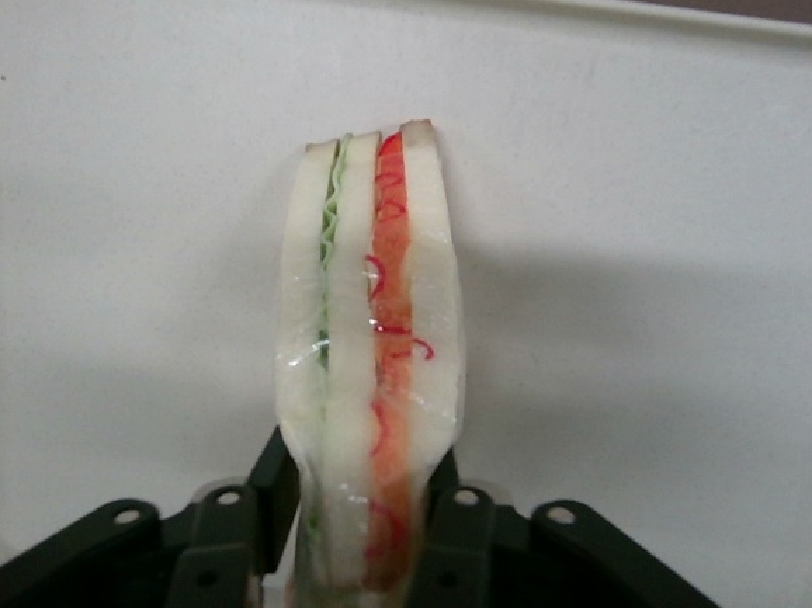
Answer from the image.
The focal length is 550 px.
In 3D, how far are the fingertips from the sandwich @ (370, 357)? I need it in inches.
The sandwich @ (370, 357) is 1.8 in away.

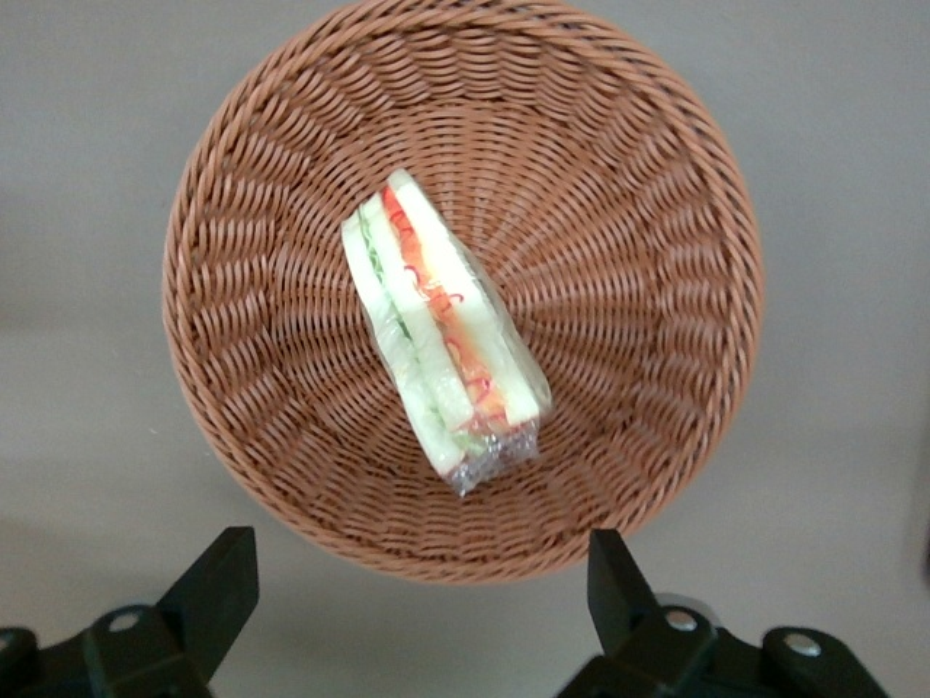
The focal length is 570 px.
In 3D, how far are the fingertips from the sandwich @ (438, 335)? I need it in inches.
The sandwich @ (438, 335) is 3.5 in away.

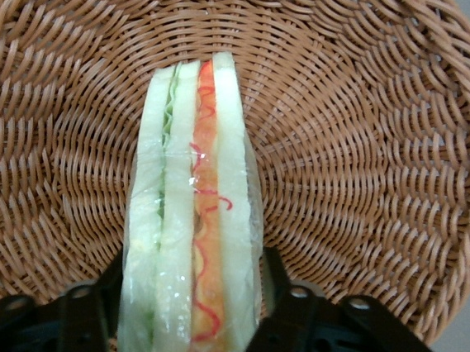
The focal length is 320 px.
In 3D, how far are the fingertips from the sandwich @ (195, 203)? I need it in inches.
The sandwich @ (195, 203) is 2.1 in away.

